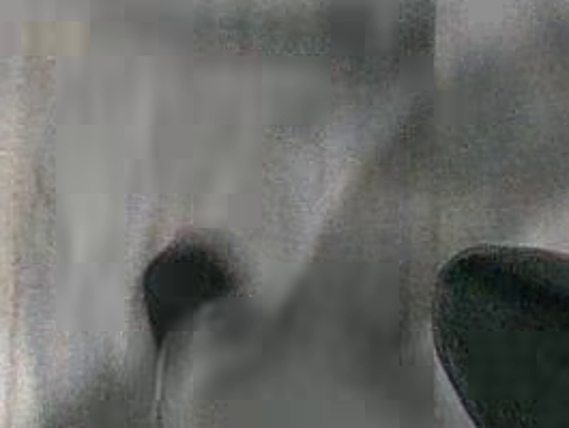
What's the as-the-crow-flies distance from pixel (97, 287) to pixel (497, 125)? Answer in cm. No need to be exact. Format: JSON
=> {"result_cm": 31}
I'd like the distance from the camera to pixel (97, 287). Answer in cm. No need to be exact. Format: JSON
=> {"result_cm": 61}
From this vantage point, how far off is pixel (286, 229)? Answer in cm. No need to be exact. Format: JSON
=> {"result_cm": 63}
What's the depth of pixel (544, 132) in this frame? Answer in cm. No need to be exact. Format: JSON
=> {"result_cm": 66}
Looking at this photo, what's the depth of pixel (389, 16)? Answer in cm. No need to be exact. Format: JSON
=> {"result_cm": 66}
what depth is pixel (346, 222) at
Answer in cm. No need to be exact. Format: JSON
=> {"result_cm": 64}
At what distance from the camera does pixel (497, 125) appear? Answer in cm. No need to be exact. Format: JSON
=> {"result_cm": 66}
If I'm looking through this camera, how far away is pixel (542, 175)? Answer in cm. No need to be exact. Format: JSON
=> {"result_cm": 66}
